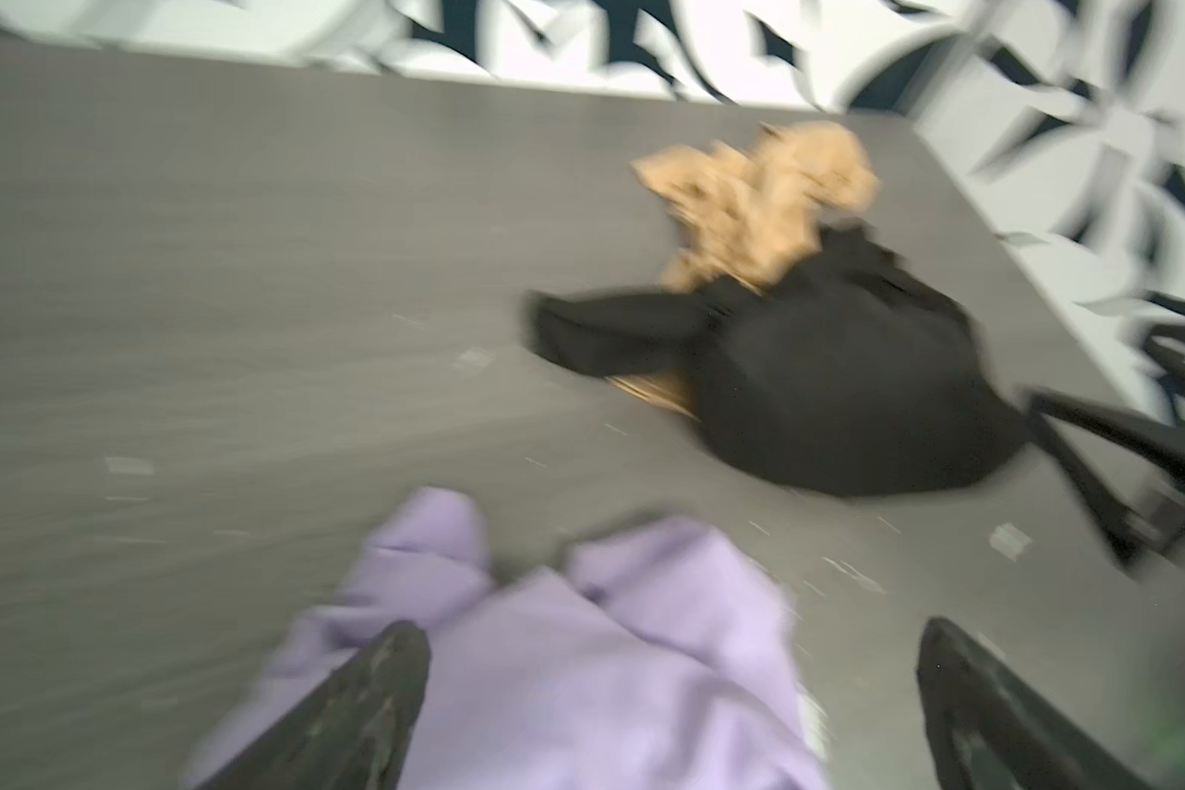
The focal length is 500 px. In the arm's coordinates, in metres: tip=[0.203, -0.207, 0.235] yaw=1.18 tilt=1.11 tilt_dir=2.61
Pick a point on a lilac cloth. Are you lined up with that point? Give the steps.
Lilac cloth: at (609, 712)
Spot straight below the gripper: (565, 711)
Error right in the picture ~ 0.017 m
Error up in the picture ~ 0.000 m
Picture right, in the arm's axes = (cos(yaw), sin(yaw)) = (cos(1.18), sin(1.18)) = (0.381, 0.925)
Picture up, in the arm's axes = (-sin(yaw), cos(yaw)) = (-0.925, 0.381)
Move = error right * picture right + error up * picture up = 0.017 * (0.381, 0.925) + 0.000 * (-0.925, 0.381) = (0.006, 0.016) m
New position = tip + move = (0.203, -0.207) + (0.006, 0.016) = (0.209, -0.191) m
Length of the move = sqrt(0.006**2 + 0.016**2) = 0.017 m
Lined up (within 0.02 m)? 0.017 < 0.02, so yes
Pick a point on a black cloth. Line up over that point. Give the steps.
Black cloth: at (844, 398)
Spot straight below the gripper: (565, 711)
Error right in the picture ~ 0.160 m
Error up in the picture ~ 0.159 m
Picture right, in the arm's axes = (cos(yaw), sin(yaw)) = (cos(1.18), sin(1.18)) = (0.381, 0.925)
Picture up, in the arm's axes = (-sin(yaw), cos(yaw)) = (-0.925, 0.381)
Move = error right * picture right + error up * picture up = 0.160 * (0.381, 0.925) + 0.159 * (-0.925, 0.381) = (-0.086, 0.209) m
New position = tip + move = (0.203, -0.207) + (-0.086, 0.209) = (0.117, 0.002) m
Length of the move = sqrt((-0.086)**2 + 0.209**2) = 0.226 m
Already lined up (within 0.02 m)? 0.226 >= 0.02, so no
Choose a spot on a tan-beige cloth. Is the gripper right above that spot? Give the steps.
Tan-beige cloth: at (744, 201)
Spot straight below the gripper: (565, 711)
Error right in the picture ~ 0.127 m
Error up in the picture ~ 0.370 m
Picture right, in the arm's axes = (cos(yaw), sin(yaw)) = (cos(1.18), sin(1.18)) = (0.381, 0.925)
Picture up, in the arm's axes = (-sin(yaw), cos(yaw)) = (-0.925, 0.381)
Move = error right * picture right + error up * picture up = 0.127 * (0.381, 0.925) + 0.370 * (-0.925, 0.381) = (-0.294, 0.258) m
New position = tip + move = (0.203, -0.207) + (-0.294, 0.258) = (-0.091, 0.051) m
Length of the move = sqrt((-0.294)**2 + 0.258**2) = 0.391 m
Lined up (within 0.02 m)? 0.391 >= 0.02, so no
